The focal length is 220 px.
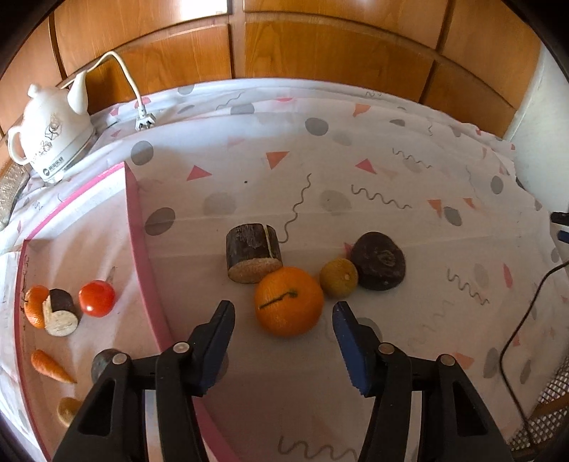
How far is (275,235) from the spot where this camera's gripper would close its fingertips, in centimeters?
4.4

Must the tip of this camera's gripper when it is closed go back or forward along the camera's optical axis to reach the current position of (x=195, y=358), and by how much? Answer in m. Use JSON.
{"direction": "back", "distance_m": 0.065}

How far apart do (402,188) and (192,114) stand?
0.308m

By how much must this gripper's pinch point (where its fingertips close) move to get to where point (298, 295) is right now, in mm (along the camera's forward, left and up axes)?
(-18, -9, 10)

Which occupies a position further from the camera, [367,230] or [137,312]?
[367,230]

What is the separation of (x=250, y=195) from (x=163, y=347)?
0.142m

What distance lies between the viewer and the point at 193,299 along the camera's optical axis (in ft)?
0.452

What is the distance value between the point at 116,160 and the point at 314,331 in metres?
0.283

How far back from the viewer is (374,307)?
0.143 meters

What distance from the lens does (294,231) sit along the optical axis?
6.84 inches

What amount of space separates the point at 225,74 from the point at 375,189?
1.074 ft

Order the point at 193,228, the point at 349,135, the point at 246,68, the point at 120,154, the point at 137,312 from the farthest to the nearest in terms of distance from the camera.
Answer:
the point at 246,68 → the point at 349,135 → the point at 120,154 → the point at 193,228 → the point at 137,312

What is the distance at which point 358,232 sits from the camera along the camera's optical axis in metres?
0.178

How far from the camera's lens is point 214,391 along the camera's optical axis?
10.8 centimetres

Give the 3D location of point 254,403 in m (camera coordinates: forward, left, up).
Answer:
(0.106, 0.017, -0.093)

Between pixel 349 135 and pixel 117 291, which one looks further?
pixel 349 135

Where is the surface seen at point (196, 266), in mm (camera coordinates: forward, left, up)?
(151, 62, -14)

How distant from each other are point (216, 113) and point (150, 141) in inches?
3.50

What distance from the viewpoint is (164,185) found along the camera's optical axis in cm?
19.1

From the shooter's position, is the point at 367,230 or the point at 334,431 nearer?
the point at 334,431

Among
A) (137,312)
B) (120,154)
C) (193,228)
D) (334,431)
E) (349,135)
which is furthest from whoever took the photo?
(349,135)

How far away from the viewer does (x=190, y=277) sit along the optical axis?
0.479 feet

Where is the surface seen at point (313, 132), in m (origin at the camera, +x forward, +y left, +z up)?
(0.247, -0.039, 0.146)

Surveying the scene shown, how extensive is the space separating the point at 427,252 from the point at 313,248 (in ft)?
0.369

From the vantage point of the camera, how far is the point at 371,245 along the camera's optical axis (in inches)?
5.80

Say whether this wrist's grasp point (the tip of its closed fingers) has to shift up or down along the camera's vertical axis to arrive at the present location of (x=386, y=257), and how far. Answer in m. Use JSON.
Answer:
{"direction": "up", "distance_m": 0.028}

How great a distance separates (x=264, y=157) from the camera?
0.219 meters
